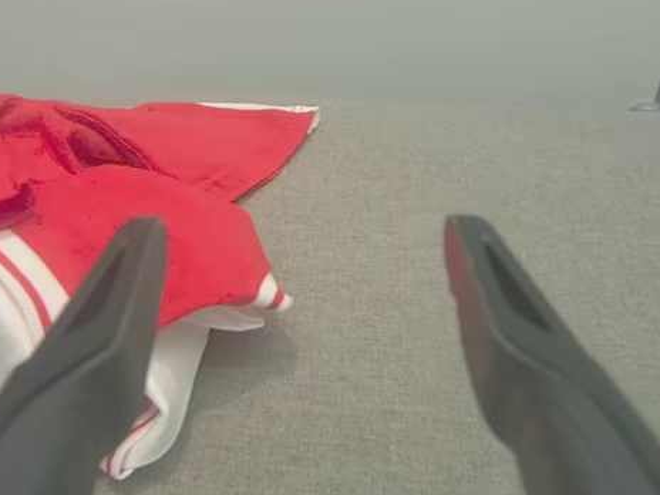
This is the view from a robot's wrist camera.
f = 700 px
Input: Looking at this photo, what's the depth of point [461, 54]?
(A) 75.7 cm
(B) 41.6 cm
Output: A
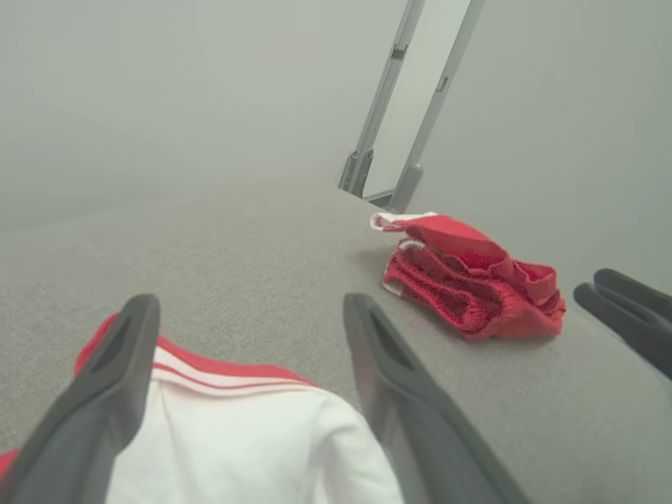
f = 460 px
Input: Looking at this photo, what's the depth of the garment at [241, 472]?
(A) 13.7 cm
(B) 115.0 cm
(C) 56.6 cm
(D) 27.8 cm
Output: A
